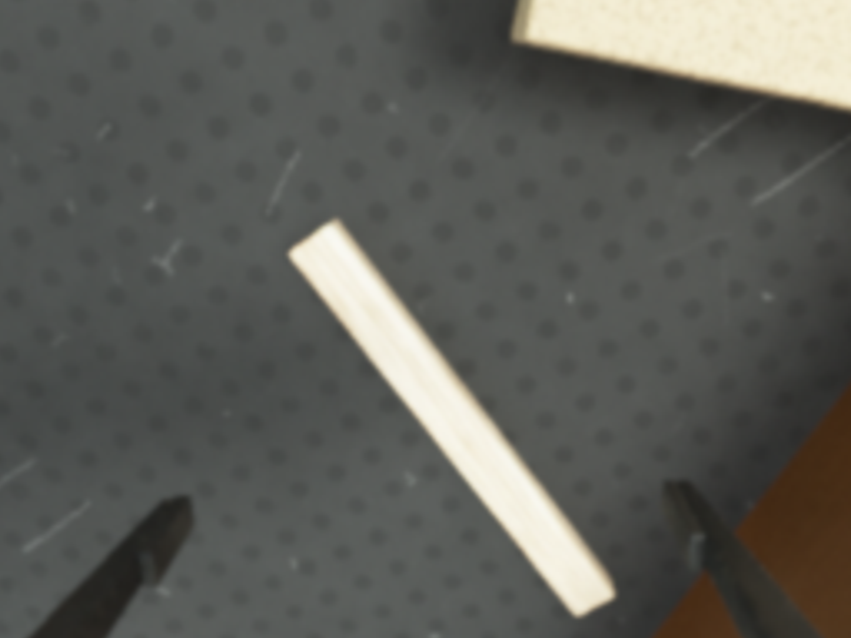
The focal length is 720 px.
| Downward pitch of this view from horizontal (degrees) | 68 |
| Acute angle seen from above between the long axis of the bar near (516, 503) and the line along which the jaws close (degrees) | 57 |
